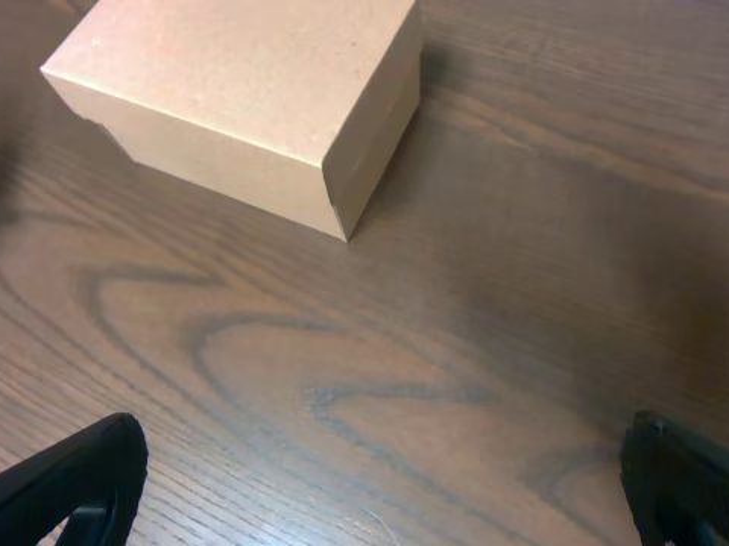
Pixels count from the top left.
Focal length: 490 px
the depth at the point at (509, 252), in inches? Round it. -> Maybe 13 in.
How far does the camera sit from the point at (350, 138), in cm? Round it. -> It's 28 cm away.
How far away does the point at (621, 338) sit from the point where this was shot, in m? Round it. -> Its depth is about 0.30 m.
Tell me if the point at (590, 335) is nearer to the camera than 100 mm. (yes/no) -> no
